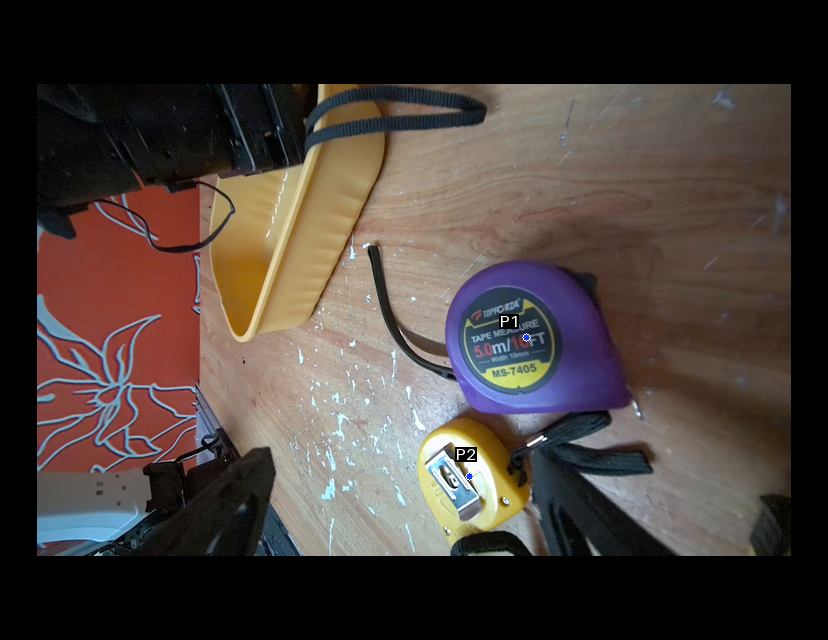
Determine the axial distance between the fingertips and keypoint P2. 1.2 inches
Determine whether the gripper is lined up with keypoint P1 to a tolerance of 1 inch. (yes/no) no
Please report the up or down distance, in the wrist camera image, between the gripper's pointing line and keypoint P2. down: 2.0 inches
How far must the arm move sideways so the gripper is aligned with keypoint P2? right: 1.3 inches
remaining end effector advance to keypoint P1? 1.3 inches
